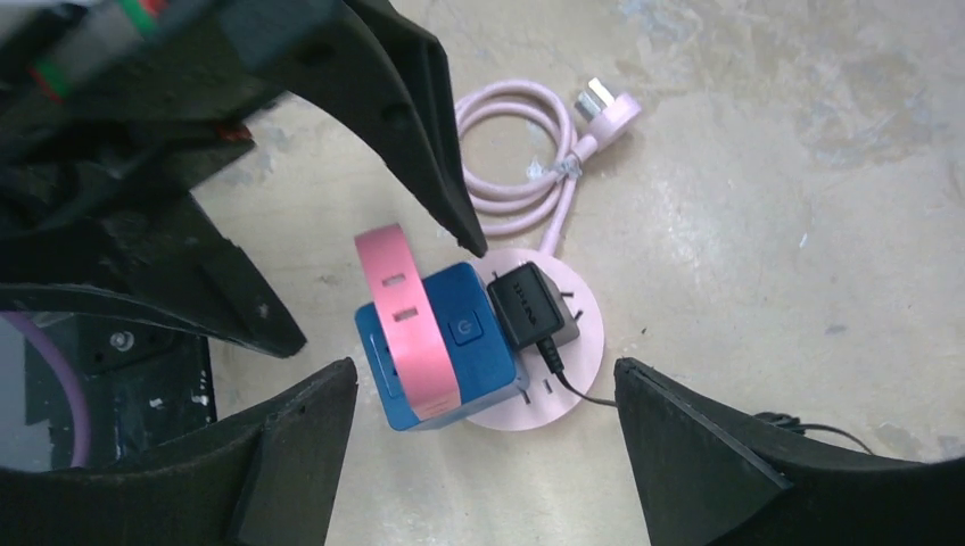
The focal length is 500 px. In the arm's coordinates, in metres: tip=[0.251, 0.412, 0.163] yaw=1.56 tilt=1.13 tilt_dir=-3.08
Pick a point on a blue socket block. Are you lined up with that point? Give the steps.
Blue socket block: pixel (491, 374)
Spot straight below the gripper: (504, 383)
Gap right in the image ≈ -0.005 m
Gap up in the image ≈ 0.003 m
Image right, in the arm's axes = (cos(yaw), sin(yaw)) = (cos(1.56), sin(1.56)) = (0.011, 1.000)
Image up, in the arm's axes = (-sin(yaw), cos(yaw)) = (-1.000, 0.011)
Move = gap right × image right + gap up × image up = -0.005 × (0.011, 1.000) + 0.003 × (-1.000, 0.011) = (-0.003, -0.005) m
Goal = tip + move = (0.251, 0.412) + (-0.003, -0.005) = (0.248, 0.407) m
Distance to move = √((-0.003)² + (-0.005)²) = 0.006 m
Lined up (within 0.02 m)? 0.006 < 0.02, so yes
